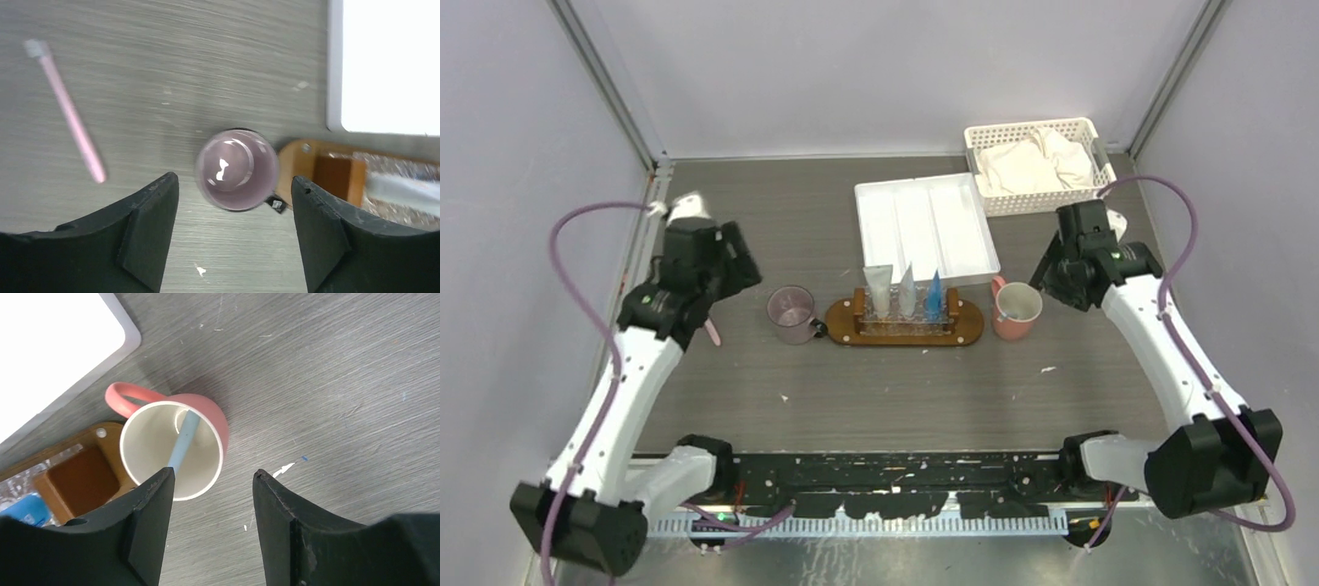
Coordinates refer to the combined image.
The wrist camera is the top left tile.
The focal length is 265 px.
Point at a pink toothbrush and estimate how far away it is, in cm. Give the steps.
Position in the image: (71, 116)
Edges: (32, 39), (104, 182)
Apparent size = √((104 − 32)² + (182 − 39)²) = 160 px
Real size ≈ 19.1 cm
Distance = focal length × real size ÷ apparent size = 265 × 19.1 ÷ 160 = 31.6 cm
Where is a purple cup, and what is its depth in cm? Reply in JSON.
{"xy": [236, 168], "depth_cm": 34.8}
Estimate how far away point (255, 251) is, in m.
0.37
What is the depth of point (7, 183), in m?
0.31
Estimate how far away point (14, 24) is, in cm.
30.8
